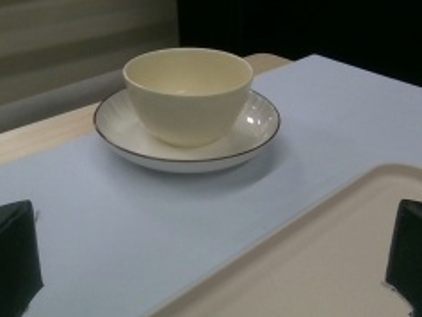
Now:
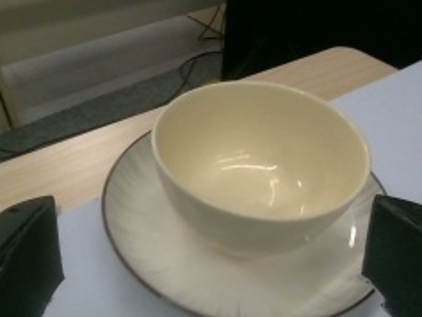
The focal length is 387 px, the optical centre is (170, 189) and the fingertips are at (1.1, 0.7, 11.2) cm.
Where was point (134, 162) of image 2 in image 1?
[112, 106]
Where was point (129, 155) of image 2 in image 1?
[108, 102]
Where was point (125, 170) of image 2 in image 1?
[107, 109]
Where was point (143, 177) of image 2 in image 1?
[118, 116]
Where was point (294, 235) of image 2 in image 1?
[222, 115]
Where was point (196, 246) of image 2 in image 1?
[159, 147]
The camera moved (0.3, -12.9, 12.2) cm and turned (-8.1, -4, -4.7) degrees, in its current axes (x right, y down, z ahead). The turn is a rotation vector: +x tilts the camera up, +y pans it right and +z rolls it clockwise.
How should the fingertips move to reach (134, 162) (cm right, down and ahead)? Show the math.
In image 1: (112, 106)
Lens distortion: small
Without the rotation = (112, 106) rotated by (8.1, 4, 4.7) degrees = (147, 44)
Shift in y = 44 - 162 = -118 px
Pixels from centre = 44 - 189 = -145 px
Depth = (focal length * move down - pixels from centre * move ahead) / shift = (387 * (-12.9) - (-145) * 12.2) / (-118) = (-4992.3 - (-1769)) / (-118) = -3223.3 / (-118) = 27.3 cm
Right of the camera = (x - centre x) * depth / focal length = (134 - 170) * 27.3 / 387 = -2.5 cm
Down from the camera = (y - centre y) * depth / focal length = (162 - 189) * 27.3 / 387 = -1.9 cm
From the fingertips = (right, down, depth) - fingertips = (-2.5, -1.9, 27.3) - (1.1, 0.7, 11.2) = (-3.6, -2.6, 16.1) cm
Between the fingers? no
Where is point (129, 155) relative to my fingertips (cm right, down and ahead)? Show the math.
In image 1: (108, 102)
Lens distortion: small
Without the rotation = (108, 102) rotated by (8.1, 4, 4.7) degrees = (143, 39)
Shift in y = 39 - 155 = -116 px
Pixels from centre = 39 - 189 = -150 px
Depth = (focal length * move down - pixels from centre * move ahead) / shift = (387 * (-12.9) - (-150) * 12.2) / (-116) = (-4992.3 - (-1830)) / (-116) = -3162.3 / (-116) = 27.3 cm
Right of the camera = (x - centre x) * depth / focal length = (129 - 170) * 27.3 / 387 = -2.9 cm
Down from the camera = (y - centre y) * depth / focal length = (155 - 189) * 27.3 / 387 = -2.4 cm
From the fingertips = (right, down, depth) - fingertips = (-2.9, -2.4, 27.3) - (1.1, 0.7, 11.2) = (-4.0, -3.1, 16.1) cm
Between the fingers? no
